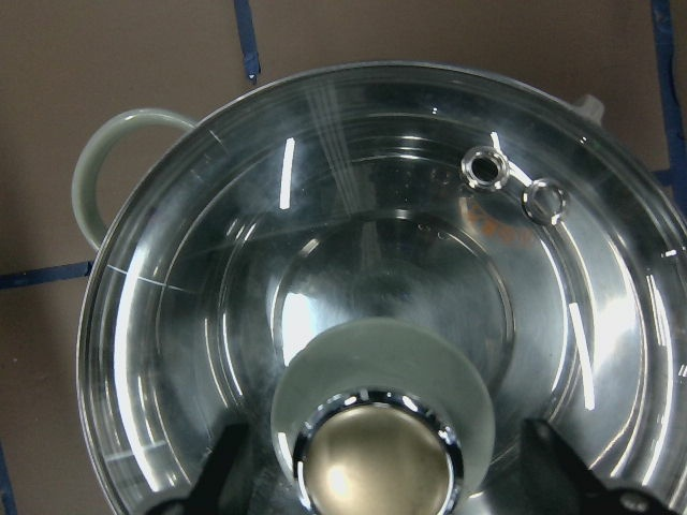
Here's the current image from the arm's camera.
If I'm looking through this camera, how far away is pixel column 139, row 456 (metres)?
Approximately 0.205m.
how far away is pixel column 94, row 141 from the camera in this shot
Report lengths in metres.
Around 0.204m.
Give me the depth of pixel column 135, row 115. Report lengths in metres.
It's about 0.204m away.
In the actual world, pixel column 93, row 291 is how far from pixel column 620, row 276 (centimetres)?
Best guess: 20.6cm.
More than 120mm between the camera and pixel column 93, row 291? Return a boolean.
true
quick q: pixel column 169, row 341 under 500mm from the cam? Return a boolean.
true
